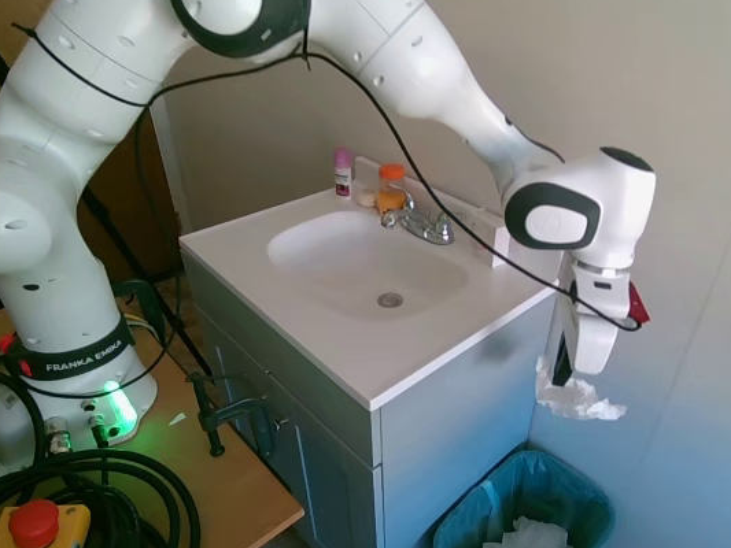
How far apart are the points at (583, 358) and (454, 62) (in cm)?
37.1
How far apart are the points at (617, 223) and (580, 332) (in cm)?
13.5
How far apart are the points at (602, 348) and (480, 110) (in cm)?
32.8
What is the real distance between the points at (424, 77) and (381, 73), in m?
0.042
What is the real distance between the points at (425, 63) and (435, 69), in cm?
1.1
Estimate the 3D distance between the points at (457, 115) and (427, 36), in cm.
13.9
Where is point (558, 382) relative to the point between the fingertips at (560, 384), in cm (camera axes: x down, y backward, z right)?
-0.4, 1.1, -0.5
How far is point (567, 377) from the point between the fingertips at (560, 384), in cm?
2.5
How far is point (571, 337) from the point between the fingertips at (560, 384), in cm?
13.0
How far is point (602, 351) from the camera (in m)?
0.651
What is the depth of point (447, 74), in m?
0.548
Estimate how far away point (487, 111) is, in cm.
67.3
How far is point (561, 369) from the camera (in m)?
0.772
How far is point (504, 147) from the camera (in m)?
0.700
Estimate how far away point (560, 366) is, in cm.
76.9
